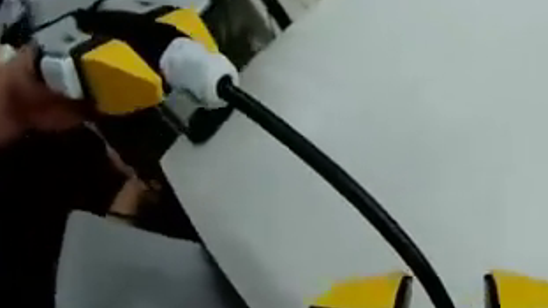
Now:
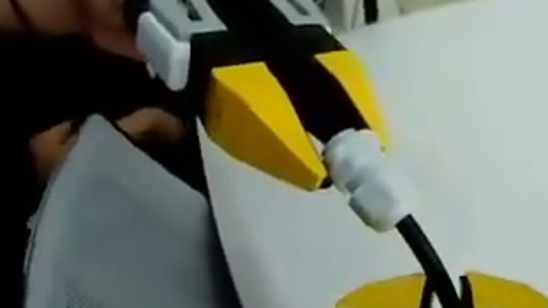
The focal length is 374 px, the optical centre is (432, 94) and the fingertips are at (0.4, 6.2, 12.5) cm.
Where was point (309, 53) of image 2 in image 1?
[151, 21]
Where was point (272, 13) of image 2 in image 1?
[128, 15]
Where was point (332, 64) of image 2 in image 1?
[168, 19]
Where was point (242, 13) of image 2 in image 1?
[104, 24]
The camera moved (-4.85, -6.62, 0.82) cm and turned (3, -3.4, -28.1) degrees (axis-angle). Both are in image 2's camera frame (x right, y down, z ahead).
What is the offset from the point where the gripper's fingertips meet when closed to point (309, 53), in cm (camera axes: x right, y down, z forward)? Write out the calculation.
Match in image 1: (151, 21)
Lens distortion: too large to triangulate
Depth: about 13.6 cm
Right of the camera: about -4.7 cm
Down from the camera: about -1.5 cm
Offset = (right, down, depth) - fingertips = (-4.7, -1.5, 13.6) - (0.4, 6.2, 12.5) = (-5.1, -7.7, 1.1) cm
Is that point where the fingertips would close? no
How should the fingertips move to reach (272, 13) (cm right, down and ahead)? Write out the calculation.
Match in image 1: (128, 15)
Lens distortion: too large to triangulate
Depth: about 14.2 cm
Right of the camera: about -6.6 cm
Down from the camera: about -3.4 cm
Offset = (right, down, depth) - fingertips = (-6.6, -3.4, 14.2) - (0.4, 6.2, 12.5) = (-7.0, -9.6, 1.7) cm
Is that point where the fingertips would close? no
